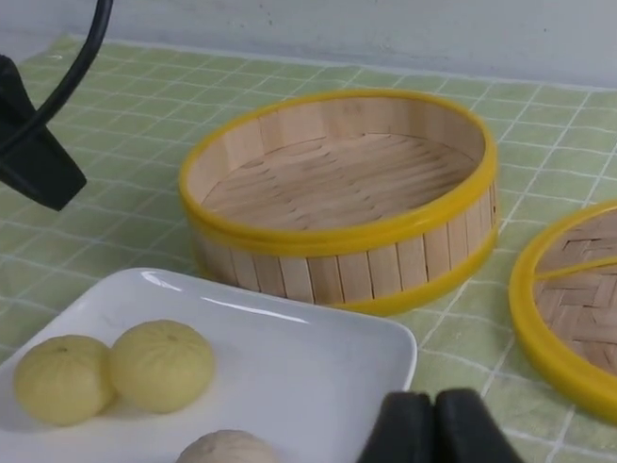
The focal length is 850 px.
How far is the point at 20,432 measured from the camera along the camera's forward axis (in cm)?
49.3

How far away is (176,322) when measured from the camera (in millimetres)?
547

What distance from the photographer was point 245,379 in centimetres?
50.0

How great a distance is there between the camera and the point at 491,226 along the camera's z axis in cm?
57.4

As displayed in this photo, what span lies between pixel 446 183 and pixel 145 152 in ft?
1.03

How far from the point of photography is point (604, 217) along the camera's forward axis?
548 millimetres

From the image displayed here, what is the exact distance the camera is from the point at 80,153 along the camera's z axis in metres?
0.81

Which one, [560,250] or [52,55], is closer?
[560,250]

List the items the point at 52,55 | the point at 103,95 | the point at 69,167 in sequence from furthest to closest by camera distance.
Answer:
the point at 52,55
the point at 103,95
the point at 69,167

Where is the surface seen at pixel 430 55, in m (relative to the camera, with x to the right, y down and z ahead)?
(0.122, -0.177, 0.851)

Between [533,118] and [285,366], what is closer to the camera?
[285,366]

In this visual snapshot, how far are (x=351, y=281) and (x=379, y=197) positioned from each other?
0.11 m

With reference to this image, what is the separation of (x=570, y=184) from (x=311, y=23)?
377 mm

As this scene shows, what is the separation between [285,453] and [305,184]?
24.5 centimetres

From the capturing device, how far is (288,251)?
1.675 ft

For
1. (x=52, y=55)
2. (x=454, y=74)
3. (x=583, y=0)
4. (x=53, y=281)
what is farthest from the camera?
(x=52, y=55)

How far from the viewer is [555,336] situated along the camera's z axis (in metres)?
0.47

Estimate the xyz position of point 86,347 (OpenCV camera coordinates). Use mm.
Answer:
(-120, 63, 483)

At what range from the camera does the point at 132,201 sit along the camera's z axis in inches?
28.21

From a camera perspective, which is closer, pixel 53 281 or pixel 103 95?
pixel 53 281

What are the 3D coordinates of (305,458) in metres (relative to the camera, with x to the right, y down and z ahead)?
(-0.001, 0.117, 0.440)

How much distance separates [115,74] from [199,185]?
41.6cm

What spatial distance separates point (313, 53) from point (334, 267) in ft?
1.52
